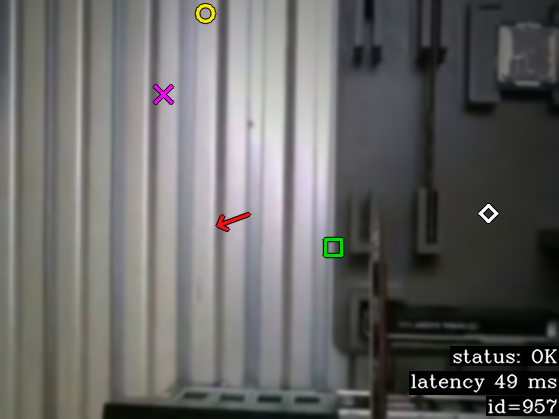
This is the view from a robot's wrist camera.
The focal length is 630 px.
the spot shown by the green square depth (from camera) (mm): 359
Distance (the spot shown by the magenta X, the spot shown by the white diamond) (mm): 198
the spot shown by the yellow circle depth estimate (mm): 380
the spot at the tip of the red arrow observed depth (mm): 370
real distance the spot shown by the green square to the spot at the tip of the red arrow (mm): 68
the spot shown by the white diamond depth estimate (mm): 348
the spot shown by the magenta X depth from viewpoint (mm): 379
